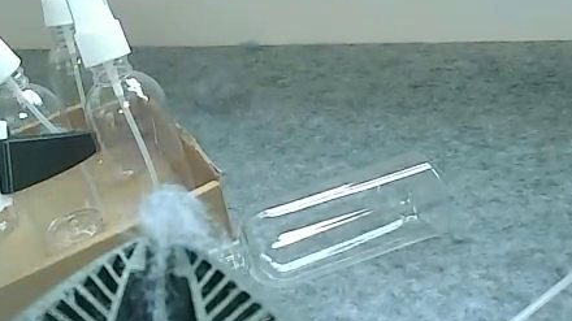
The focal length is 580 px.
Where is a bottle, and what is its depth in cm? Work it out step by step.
Position in the image: (138, 135)
Edge pixels: (87, 98), (148, 75)
Apparent size = √((148 − 87)² + (98 − 75)²) = 65 px
Physical size ≈ 3.2 cm
Depth = focal length × physical size ÷ apparent size = 580 × 3.2 ÷ 65 = 28.6 cm
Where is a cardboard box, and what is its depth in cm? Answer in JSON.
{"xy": [8, 256], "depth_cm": 34.5}
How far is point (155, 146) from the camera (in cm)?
29.0
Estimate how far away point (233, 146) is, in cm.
38.9
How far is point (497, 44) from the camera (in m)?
0.41
